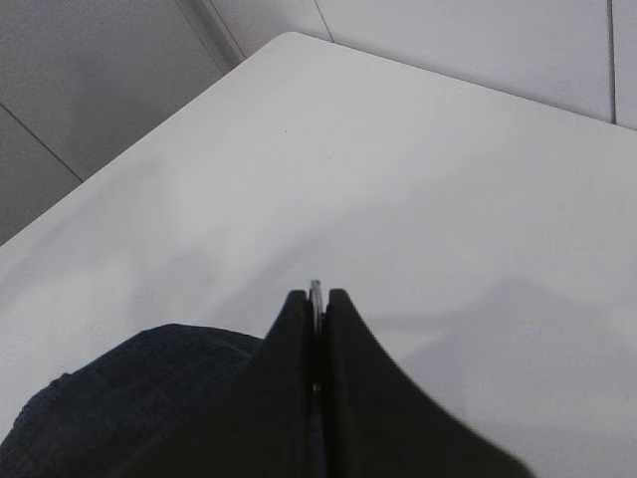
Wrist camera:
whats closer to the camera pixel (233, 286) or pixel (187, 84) pixel (233, 286)
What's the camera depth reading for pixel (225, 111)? around 26.3 inches
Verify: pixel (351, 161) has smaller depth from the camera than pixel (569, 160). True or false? false
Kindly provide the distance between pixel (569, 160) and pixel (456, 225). around 3.7 inches
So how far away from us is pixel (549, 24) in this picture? around 13.4 inches
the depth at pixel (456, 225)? around 14.5 inches
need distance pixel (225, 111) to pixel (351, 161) around 10.6 inches
